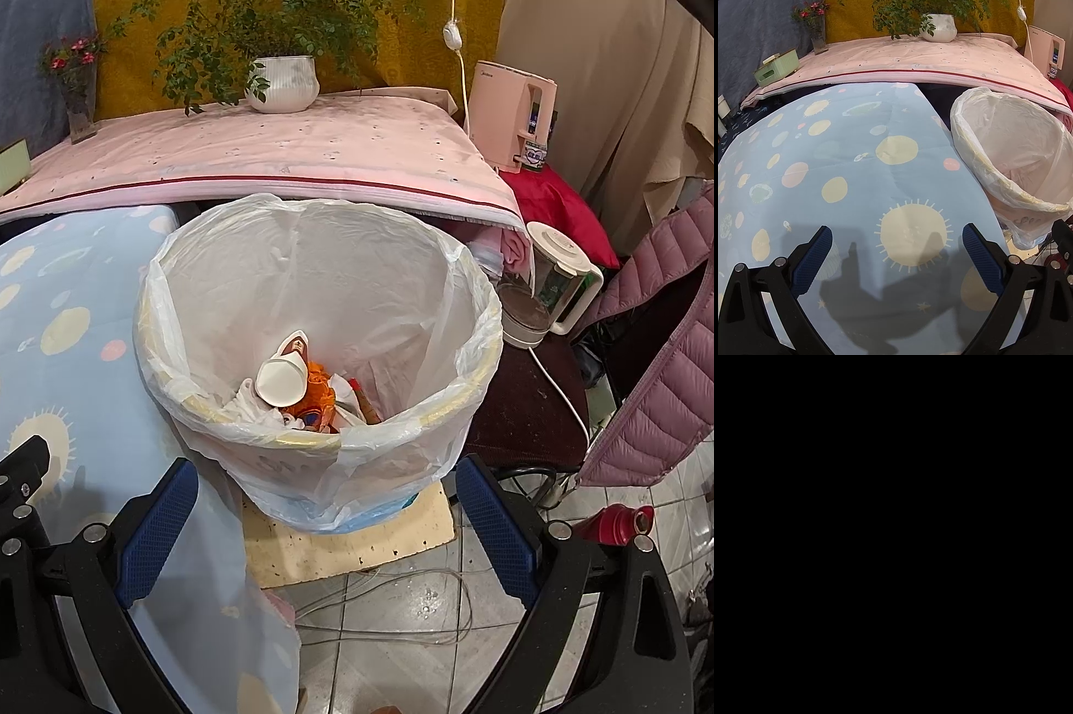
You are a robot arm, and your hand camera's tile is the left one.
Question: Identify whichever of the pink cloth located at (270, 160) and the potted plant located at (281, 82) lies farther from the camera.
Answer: The potted plant sits farther back.

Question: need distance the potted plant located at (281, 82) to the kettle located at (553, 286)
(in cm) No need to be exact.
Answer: About 65 centimeters apart.

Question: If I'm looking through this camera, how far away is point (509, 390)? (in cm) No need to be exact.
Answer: Looks like 55 centimeters.

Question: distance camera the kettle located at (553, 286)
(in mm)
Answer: The kettle located at (553, 286) sits about 504 millimeters away.

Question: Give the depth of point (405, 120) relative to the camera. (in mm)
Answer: Estimated at 581 millimeters.

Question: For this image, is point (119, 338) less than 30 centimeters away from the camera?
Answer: yep

